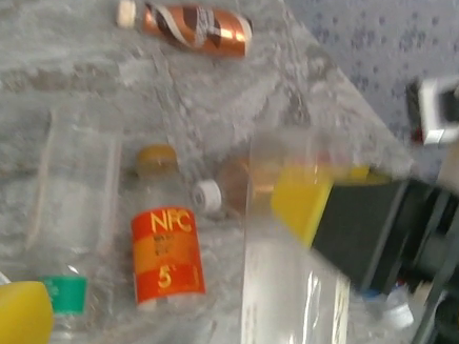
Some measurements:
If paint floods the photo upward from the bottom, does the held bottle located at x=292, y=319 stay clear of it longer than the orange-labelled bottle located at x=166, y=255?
No
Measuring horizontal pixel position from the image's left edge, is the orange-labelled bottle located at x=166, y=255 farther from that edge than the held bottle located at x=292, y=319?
No
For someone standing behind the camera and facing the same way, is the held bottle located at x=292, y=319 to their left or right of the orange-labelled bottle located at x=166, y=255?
Right
